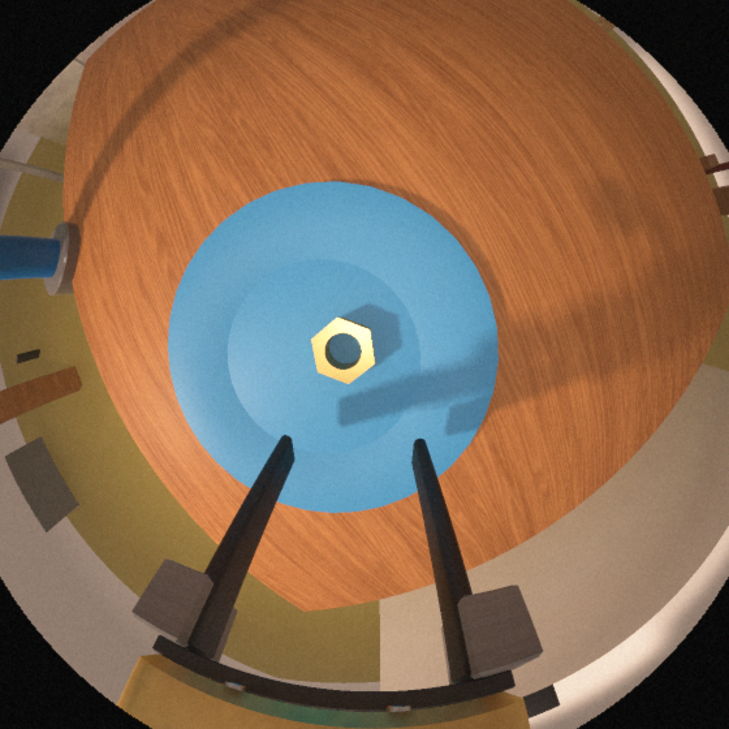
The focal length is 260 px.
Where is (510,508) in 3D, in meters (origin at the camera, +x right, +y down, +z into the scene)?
(0.133, 0.130, 0.187)

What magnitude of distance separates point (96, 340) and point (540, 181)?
16.55 inches

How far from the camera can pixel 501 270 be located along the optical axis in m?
0.15

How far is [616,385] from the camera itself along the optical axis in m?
0.16

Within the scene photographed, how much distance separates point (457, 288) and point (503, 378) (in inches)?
2.81

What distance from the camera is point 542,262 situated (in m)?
0.14

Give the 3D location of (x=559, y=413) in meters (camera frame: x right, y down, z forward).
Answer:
(0.156, 0.039, 0.167)

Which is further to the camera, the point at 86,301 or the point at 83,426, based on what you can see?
the point at 83,426

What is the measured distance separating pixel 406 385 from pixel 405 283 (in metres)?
0.06

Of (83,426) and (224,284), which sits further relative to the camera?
(83,426)

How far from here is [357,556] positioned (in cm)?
20.2

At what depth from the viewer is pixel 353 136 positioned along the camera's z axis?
13.1 centimetres

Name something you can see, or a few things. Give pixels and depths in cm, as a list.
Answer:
- plate [289, 297]: 15.2 cm
- nut [341, 370]: 14.3 cm

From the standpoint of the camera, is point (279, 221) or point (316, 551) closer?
point (279, 221)

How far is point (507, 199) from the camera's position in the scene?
0.449ft

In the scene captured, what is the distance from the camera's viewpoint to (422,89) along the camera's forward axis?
118 mm

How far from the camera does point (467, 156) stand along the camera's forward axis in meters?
0.13

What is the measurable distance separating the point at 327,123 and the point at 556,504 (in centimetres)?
38.6
